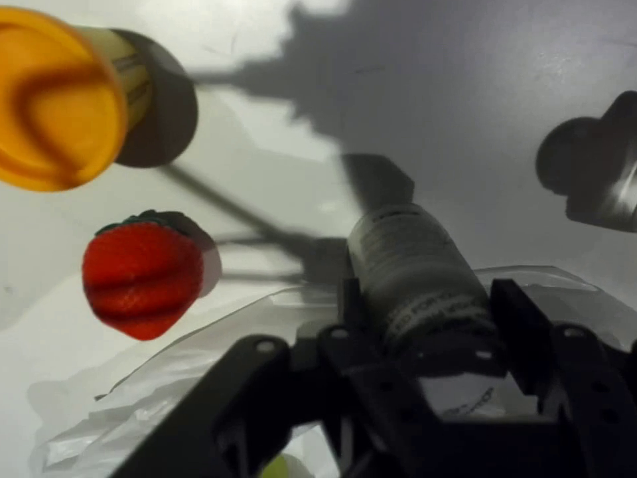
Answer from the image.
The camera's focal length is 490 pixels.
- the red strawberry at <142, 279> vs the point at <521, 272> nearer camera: the red strawberry at <142, 279>
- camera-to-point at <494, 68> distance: 0.184 m
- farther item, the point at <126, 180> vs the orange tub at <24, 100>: the point at <126, 180>
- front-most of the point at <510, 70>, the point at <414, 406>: the point at <414, 406>
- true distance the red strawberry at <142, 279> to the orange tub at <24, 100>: 0.070 m
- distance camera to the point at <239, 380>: 0.105 m
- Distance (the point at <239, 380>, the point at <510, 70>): 0.154 m
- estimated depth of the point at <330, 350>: 0.117 m
